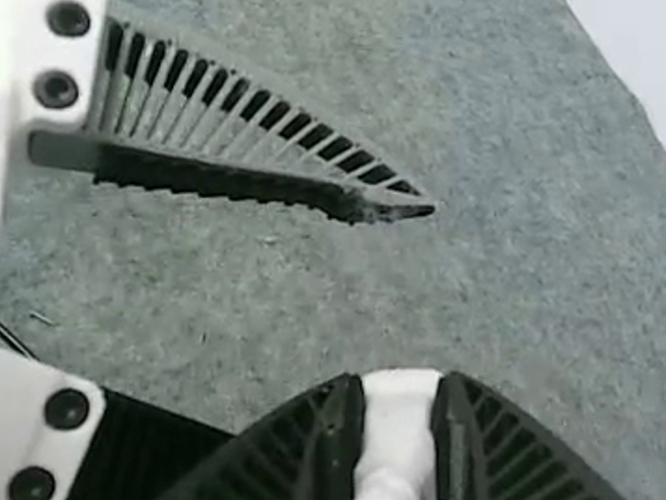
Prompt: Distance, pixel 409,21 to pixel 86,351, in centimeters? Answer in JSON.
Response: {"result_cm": 23.9}

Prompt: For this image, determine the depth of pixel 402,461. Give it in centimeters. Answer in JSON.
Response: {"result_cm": 11.7}

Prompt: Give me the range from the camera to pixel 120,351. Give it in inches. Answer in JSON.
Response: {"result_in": 13.1}

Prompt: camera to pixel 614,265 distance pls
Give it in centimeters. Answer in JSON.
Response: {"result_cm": 41.7}

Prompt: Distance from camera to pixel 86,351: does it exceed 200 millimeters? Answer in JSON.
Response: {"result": true}

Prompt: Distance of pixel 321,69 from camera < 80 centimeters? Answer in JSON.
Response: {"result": true}

